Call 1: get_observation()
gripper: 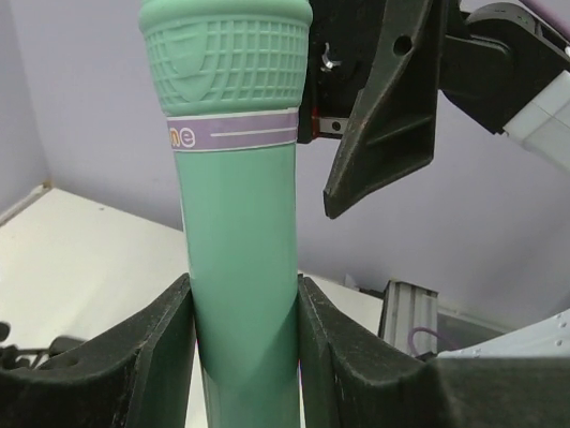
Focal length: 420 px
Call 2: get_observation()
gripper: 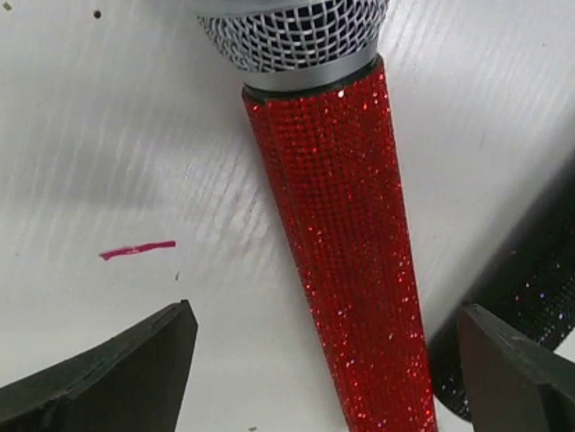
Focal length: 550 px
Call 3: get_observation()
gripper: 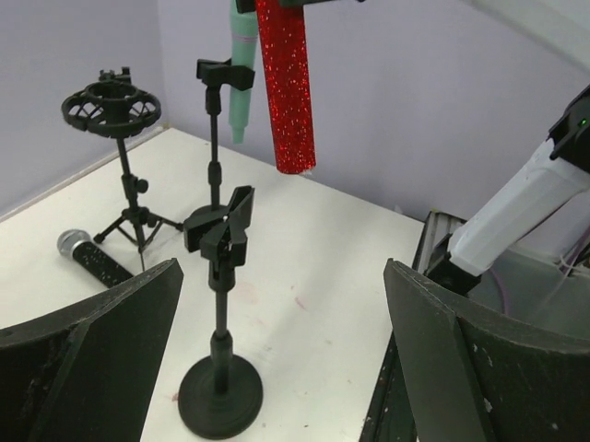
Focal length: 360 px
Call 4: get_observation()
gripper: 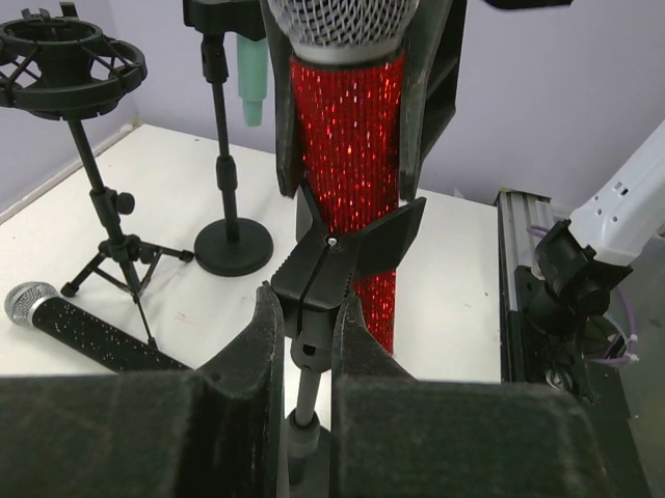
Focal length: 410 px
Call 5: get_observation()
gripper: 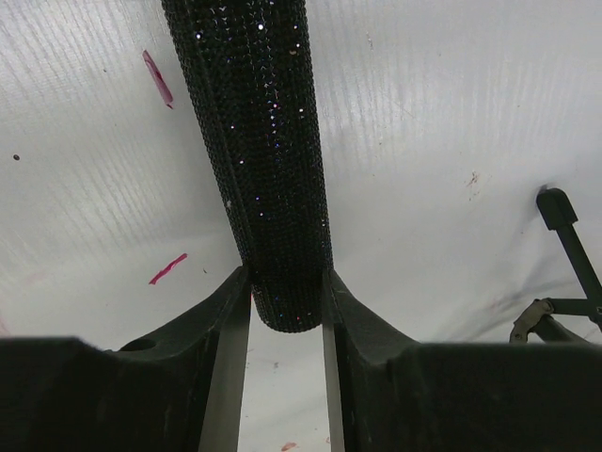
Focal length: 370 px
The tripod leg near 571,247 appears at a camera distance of 19.7 centimeters.
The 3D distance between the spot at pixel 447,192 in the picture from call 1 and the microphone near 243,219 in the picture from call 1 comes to 62.7 centimeters.
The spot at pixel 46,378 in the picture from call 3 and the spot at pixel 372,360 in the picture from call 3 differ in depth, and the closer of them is the spot at pixel 46,378 in the picture from call 3.
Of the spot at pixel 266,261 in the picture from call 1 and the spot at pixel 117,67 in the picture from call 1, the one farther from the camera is the spot at pixel 117,67 in the picture from call 1.
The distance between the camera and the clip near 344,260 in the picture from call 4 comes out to 15.1 centimeters.
